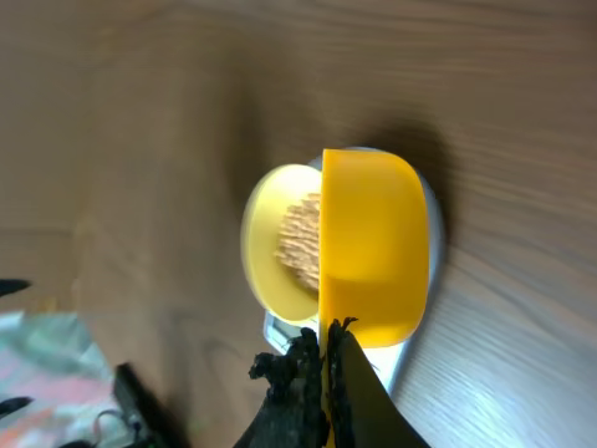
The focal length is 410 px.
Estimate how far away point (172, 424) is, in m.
0.603
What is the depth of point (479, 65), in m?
0.291
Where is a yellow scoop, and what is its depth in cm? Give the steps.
Location: (372, 234)
Edges: (372, 346), (375, 152)
Size in pixels = √((375 - 372)² + (346 - 152)²) = 194 px
True size ≈ 5.9 cm
Distance = focal length · true size / size in pixels = 410 · 5.9 / 194 = 12.5 cm
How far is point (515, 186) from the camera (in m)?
0.271
